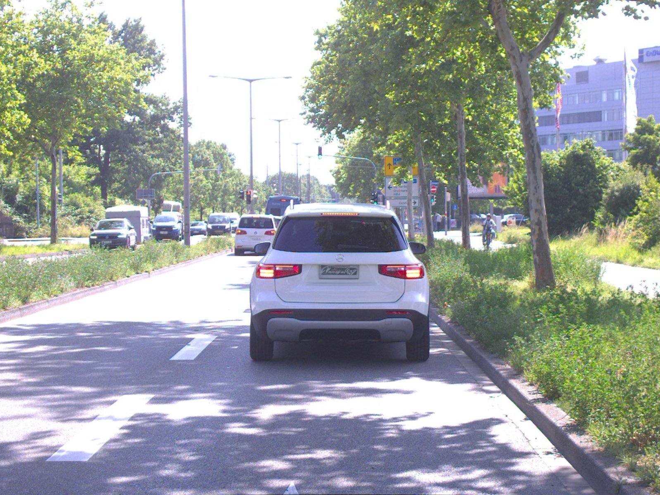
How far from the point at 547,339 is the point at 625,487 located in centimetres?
588

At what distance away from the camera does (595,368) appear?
36.2 ft

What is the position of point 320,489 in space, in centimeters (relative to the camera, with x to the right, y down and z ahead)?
(-5, 135, 792)

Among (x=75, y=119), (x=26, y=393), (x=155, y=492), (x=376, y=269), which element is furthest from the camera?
(x=75, y=119)

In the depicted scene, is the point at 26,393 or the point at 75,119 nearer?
the point at 26,393

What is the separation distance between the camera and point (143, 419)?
10.5 m

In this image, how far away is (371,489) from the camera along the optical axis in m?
7.92

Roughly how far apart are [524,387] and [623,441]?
3370mm

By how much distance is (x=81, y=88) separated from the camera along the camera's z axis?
67762 mm

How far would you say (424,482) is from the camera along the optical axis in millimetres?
8054

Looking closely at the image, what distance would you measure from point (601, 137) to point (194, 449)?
205 feet

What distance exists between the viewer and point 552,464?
28.2 feet

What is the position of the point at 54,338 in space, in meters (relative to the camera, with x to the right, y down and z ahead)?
(-3.40, 1.12, 17.42)

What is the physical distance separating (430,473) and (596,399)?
1381 mm

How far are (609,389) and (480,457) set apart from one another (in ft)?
3.63

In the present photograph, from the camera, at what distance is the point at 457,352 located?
51.4ft

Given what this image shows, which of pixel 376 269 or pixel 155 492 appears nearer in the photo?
pixel 155 492

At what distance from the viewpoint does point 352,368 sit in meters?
14.1

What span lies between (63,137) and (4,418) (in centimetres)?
6439

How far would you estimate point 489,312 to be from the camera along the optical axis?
16.9 m

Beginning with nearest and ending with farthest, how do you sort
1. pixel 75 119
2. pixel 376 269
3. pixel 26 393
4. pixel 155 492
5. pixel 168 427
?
pixel 155 492 < pixel 168 427 < pixel 26 393 < pixel 376 269 < pixel 75 119

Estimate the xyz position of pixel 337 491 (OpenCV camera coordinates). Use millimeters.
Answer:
(42, 1327, 7744)

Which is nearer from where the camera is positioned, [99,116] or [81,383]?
[81,383]
